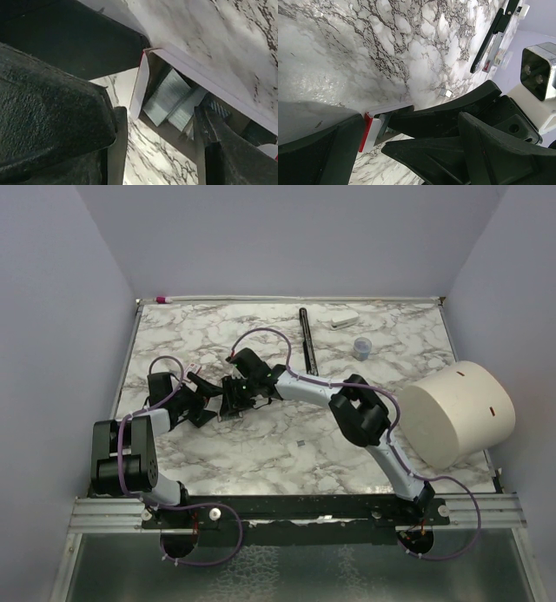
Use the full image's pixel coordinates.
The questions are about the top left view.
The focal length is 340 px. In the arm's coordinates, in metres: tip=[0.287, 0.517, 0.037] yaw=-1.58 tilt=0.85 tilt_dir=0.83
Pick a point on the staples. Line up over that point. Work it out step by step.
Staples: pixel (168, 95)
Spot straight below the gripper: (178, 101)
Error right in the image ≈ -0.005 m
Error up in the image ≈ 0.002 m
Image right, in the arm's axes = (cos(yaw), sin(yaw)) = (cos(-1.58), sin(-1.58)) = (-0.009, -1.000)
Image up, in the arm's axes = (-sin(yaw), cos(yaw)) = (1.000, -0.009)
Move = error right · image right + error up · image up = -0.005 · (-0.009, -1.000) + 0.002 · (1.000, -0.009) = (0.002, 0.005) m
Target = tip + move = (0.287, 0.517) + (0.002, 0.005) = (0.289, 0.522) m
Distance to move = √(0.002² + 0.005²) = 0.005 m
Lined up already (within 0.02 m)? 0.005 < 0.02, so yes
